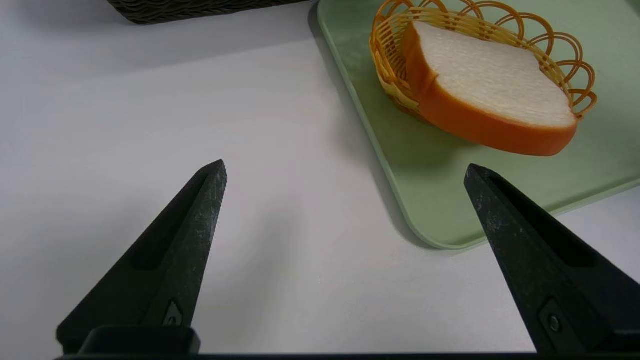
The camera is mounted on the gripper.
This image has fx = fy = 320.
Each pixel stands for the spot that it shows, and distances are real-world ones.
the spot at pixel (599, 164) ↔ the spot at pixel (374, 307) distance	24.5 centimeters
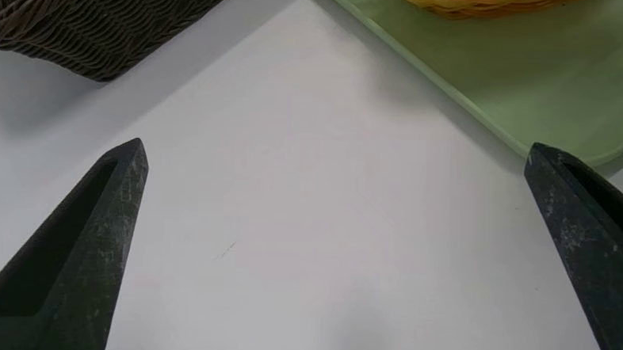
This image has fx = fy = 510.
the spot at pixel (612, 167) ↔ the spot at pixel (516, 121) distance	4.9 centimeters
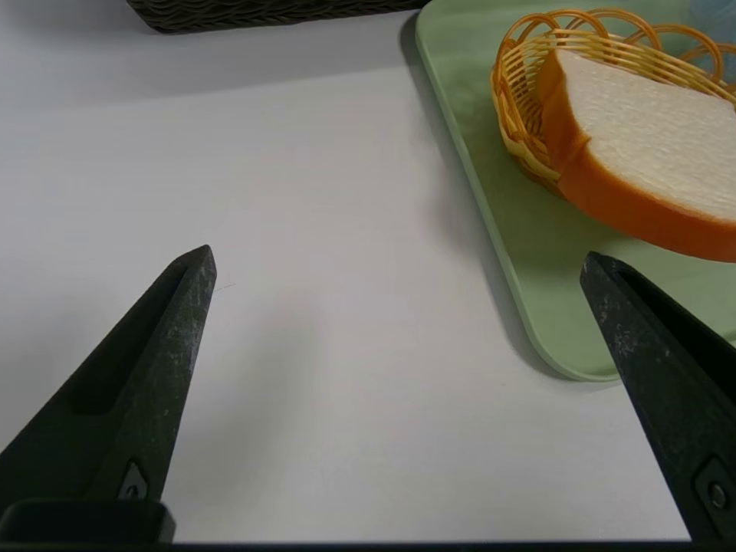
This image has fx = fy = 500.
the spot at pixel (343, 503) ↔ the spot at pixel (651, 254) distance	22.1 centimeters
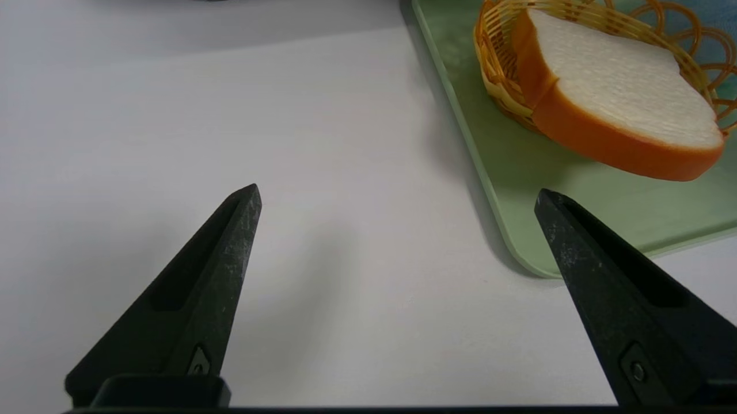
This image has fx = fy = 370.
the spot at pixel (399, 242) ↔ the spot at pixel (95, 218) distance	18.5 centimeters
